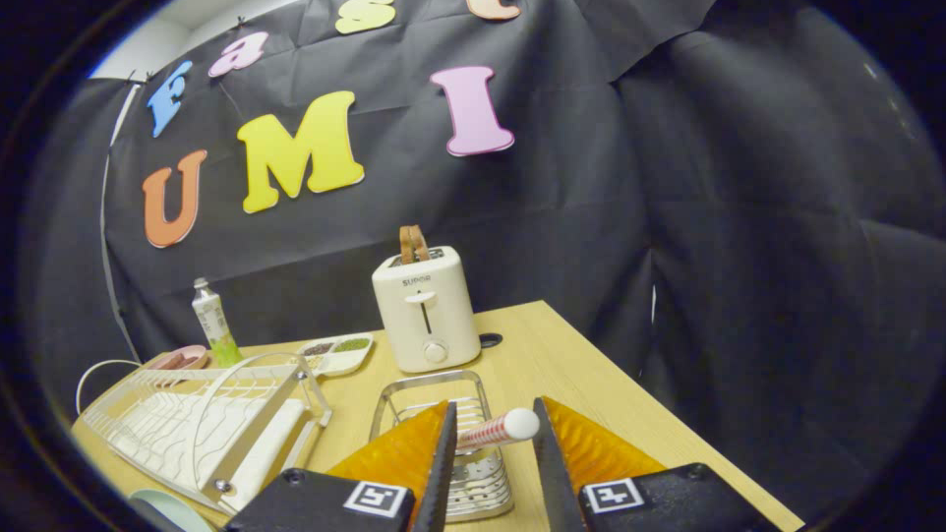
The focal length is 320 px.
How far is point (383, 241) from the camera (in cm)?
64.4
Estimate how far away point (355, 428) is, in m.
0.273
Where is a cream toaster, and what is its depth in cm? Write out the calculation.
Pixel: (422, 288)
Opposite edges: (383, 320), (469, 300)
Span in pixels = √((469 - 383)² + (320 - 300)²) = 88 px
True span ≈ 11.4 cm
Distance from the camera = focal length · true span / span in pixels = 320 · 11.4 / 88 = 41.5 cm
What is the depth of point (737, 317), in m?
0.481
